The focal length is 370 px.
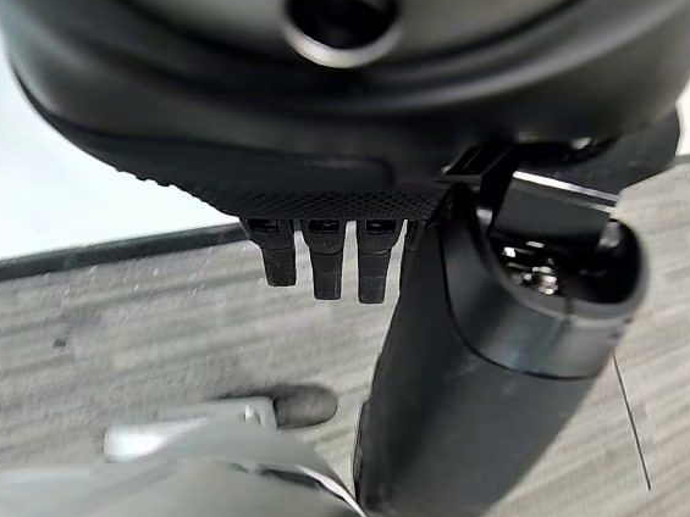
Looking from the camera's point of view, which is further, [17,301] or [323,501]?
[17,301]

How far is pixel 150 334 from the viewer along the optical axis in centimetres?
52.7

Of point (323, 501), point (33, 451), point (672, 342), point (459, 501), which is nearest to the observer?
point (459, 501)

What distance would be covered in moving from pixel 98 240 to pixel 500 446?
22.55 inches

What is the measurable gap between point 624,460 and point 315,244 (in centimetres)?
86.2

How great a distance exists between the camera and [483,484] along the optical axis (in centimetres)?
7.0

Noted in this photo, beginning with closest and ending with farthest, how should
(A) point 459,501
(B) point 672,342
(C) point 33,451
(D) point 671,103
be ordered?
(D) point 671,103
(A) point 459,501
(C) point 33,451
(B) point 672,342

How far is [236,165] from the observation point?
0.194ft

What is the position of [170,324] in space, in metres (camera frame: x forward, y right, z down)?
(0.535, -0.249, 0.096)

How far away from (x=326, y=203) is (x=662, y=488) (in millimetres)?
992

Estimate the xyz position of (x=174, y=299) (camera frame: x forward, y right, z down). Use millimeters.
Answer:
(543, -246, 60)

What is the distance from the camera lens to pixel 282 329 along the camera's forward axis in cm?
57.0

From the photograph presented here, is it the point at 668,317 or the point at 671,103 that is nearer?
the point at 671,103

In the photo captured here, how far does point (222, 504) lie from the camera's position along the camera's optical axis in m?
0.14

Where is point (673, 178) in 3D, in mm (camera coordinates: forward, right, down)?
(860, 780, -189)

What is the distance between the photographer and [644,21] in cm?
4.0

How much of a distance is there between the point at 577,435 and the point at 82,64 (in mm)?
836

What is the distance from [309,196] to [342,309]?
0.53 m

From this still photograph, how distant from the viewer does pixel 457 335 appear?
5.7 cm

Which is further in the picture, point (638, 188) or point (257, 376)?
point (638, 188)

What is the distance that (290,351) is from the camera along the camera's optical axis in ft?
1.86

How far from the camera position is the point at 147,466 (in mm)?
186

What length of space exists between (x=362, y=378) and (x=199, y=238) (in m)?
0.33
